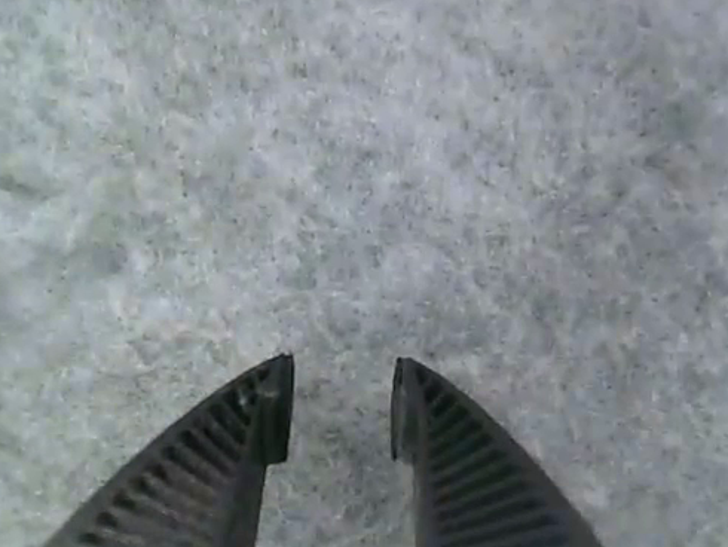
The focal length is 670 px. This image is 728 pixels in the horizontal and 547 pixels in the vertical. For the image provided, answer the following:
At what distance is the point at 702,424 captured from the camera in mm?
148

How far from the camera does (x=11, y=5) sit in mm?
146

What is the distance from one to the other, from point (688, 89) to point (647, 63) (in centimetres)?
1.1

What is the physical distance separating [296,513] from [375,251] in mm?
58

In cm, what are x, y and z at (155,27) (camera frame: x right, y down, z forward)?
(-4.6, -5.4, 14.7)

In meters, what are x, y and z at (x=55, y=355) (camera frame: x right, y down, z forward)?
(-0.064, 0.017, 0.139)

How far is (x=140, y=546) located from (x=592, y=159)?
119 mm

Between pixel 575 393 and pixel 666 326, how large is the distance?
0.084 ft

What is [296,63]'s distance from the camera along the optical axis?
148 millimetres

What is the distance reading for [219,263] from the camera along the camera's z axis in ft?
0.47

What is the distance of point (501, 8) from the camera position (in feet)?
0.50

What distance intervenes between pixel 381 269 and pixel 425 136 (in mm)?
32

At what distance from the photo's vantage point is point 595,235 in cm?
15.0

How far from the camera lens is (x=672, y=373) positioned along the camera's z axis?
14.8 centimetres

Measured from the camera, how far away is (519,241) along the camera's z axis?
148 mm

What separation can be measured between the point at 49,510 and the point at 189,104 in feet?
0.29

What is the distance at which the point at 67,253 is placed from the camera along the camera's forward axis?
0.464ft

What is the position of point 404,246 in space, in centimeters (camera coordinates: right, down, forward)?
(0.9, -0.6, 14.6)
